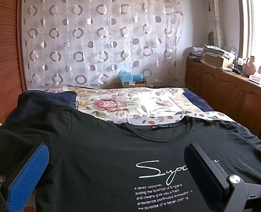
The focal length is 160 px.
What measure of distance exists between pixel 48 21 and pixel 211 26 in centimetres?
229.3

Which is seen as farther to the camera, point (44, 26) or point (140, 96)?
point (44, 26)

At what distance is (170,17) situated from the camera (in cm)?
196.0

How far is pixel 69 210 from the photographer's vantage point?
0.189 meters

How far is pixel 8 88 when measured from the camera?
0.854 metres

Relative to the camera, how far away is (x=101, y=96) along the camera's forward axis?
4.360 feet

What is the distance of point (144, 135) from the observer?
1.296ft

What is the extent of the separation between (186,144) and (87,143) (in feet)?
0.742

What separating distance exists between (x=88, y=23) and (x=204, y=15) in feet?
5.722

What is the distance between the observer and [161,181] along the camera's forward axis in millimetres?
261

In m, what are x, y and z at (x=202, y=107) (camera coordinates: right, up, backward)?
(0.578, -0.017, -1.219)

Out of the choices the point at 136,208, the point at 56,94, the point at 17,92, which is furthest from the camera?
the point at 17,92

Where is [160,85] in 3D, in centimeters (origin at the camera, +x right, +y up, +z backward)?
(43.7, 29.2, -229.0)

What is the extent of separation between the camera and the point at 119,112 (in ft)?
3.576

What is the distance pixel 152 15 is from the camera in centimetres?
191.1

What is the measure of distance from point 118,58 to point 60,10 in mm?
1005

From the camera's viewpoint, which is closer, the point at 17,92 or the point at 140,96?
the point at 17,92

